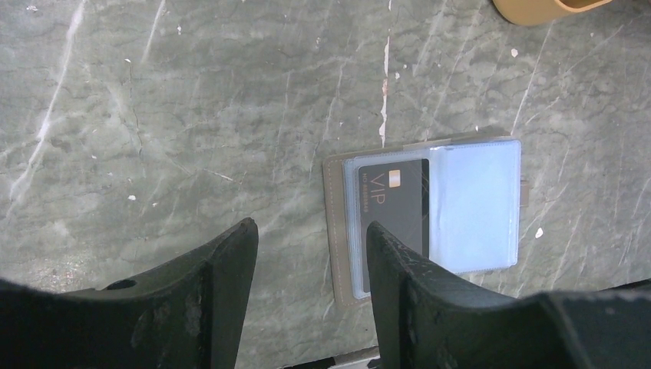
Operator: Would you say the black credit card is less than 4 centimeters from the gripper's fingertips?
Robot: No
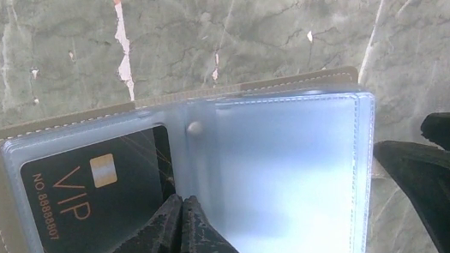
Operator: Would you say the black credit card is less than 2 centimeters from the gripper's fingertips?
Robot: No
